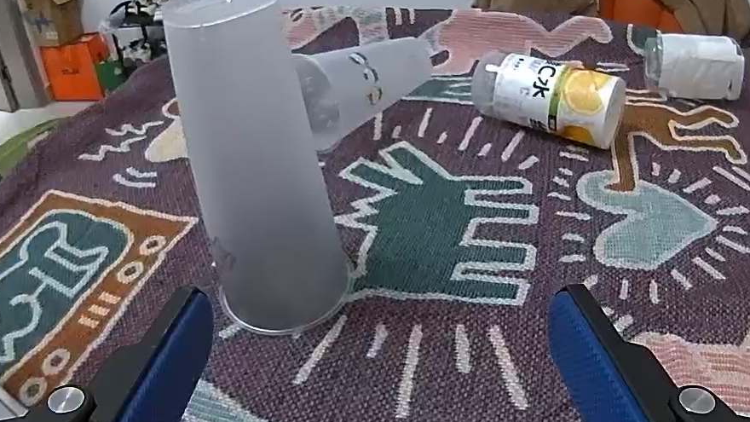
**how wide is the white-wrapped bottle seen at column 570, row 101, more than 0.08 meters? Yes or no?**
No

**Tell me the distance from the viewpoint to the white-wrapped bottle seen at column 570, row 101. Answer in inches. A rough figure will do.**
16 inches

